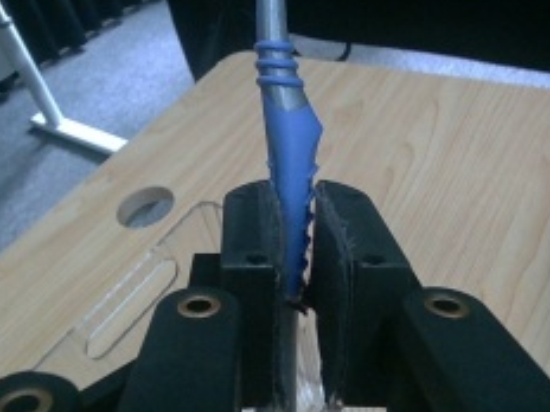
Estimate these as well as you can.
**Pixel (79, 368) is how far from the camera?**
197 millimeters

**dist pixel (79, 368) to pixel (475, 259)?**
243 millimeters

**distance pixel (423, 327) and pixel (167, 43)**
2172 millimeters

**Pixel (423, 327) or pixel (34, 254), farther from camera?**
pixel (34, 254)

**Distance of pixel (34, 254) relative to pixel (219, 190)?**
158 millimeters

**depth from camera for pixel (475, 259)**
329 millimeters

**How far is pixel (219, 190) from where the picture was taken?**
420 millimeters

